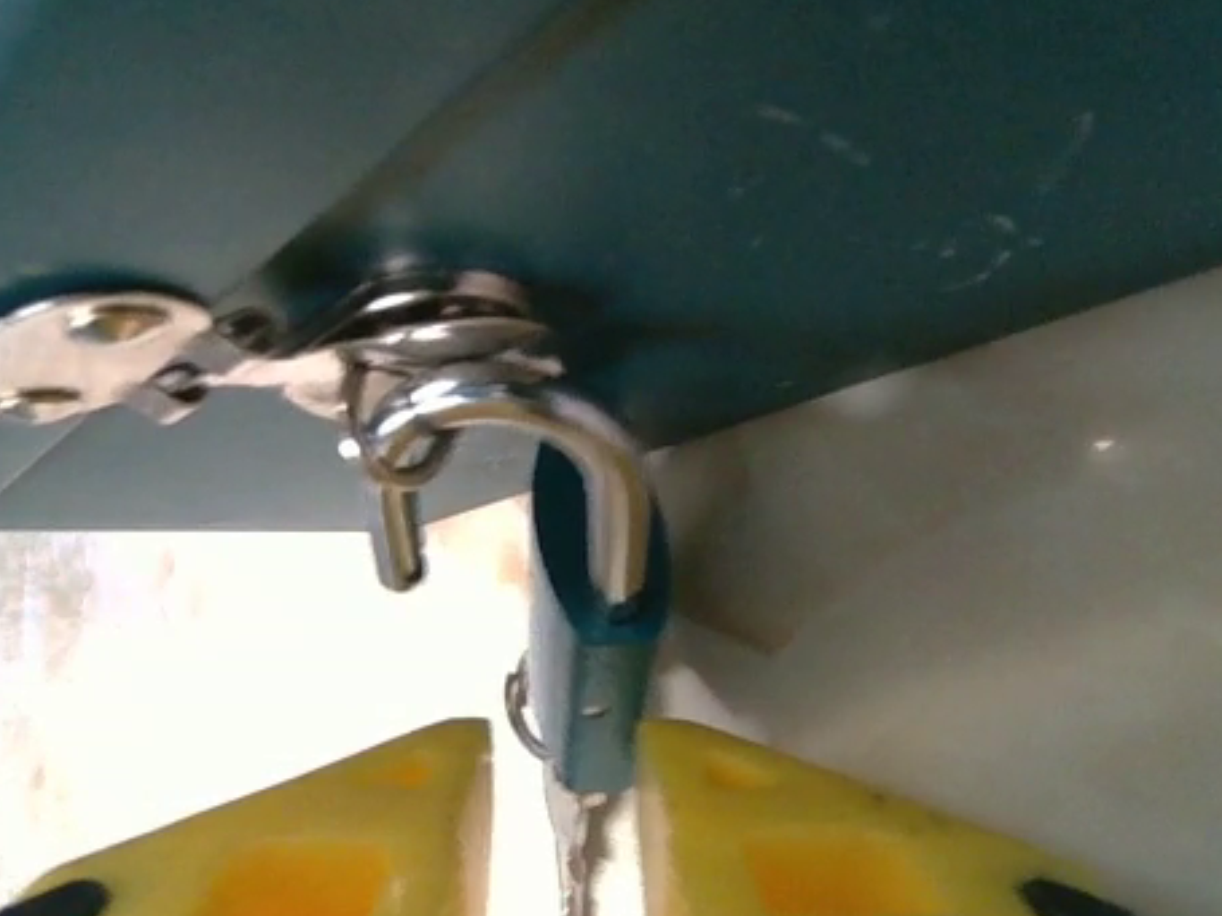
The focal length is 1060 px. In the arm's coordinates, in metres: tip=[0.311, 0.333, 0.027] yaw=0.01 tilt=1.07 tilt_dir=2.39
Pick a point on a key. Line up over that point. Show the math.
Key: pixel (576, 909)
Going straight down, the gripper lands at: (588, 767)
Error right in the picture ≈ -0.020 m
Error up in the picture ≈ -0.018 m
Picture right, in the arm's axes = (cos(yaw), sin(yaw)) = (cos(0.01), sin(0.01)) = (1.000, 0.010)
Picture up, in the arm's axes = (-sin(yaw), cos(yaw)) = (-0.010, 1.000)
Move = error right * picture right + error up * picture up = -0.020 * (1.000, 0.010) + (-0.018) * (-0.010, 1.000) = (-0.020, -0.018) m
Target = tip + move = (0.311, 0.333) + (-0.020, -0.018) = (0.291, 0.315) m
Length of the move = sqrt((-0.020)^2 + (-0.018)^2) = 0.027 m
Lined up before the move (within 0.02 m)? 0.027 >= 0.02, so no
